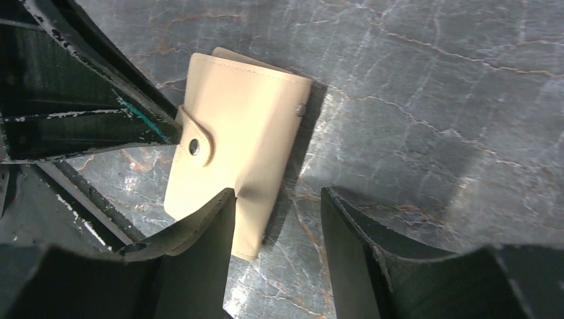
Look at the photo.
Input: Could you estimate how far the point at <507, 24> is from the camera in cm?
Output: approx. 11.5 cm
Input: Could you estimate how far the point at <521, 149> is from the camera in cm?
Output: approx. 11.5 cm
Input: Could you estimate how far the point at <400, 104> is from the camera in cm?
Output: approx. 13.4 cm
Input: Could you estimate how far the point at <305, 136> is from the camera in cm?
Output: approx. 15.7 cm
